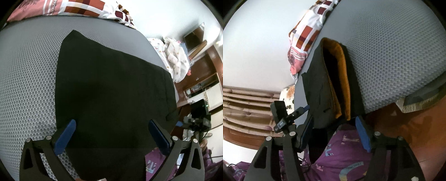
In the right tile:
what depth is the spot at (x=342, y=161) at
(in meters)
0.158 m

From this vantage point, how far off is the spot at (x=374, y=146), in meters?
0.060 m

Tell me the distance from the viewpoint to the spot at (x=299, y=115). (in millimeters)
251 mm

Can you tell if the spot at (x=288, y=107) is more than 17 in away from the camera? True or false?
true

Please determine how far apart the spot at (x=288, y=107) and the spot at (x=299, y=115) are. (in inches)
31.3 in

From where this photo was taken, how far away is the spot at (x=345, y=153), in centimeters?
17.1 cm

